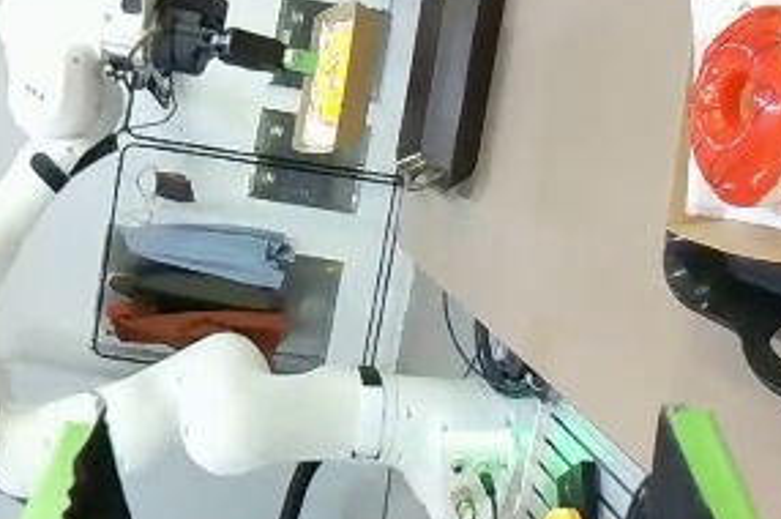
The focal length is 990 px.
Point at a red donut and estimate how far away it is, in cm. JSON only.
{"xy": [757, 107], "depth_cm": 40.5}
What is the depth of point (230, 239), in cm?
431.8
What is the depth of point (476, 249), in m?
0.93
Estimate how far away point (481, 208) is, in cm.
93.9
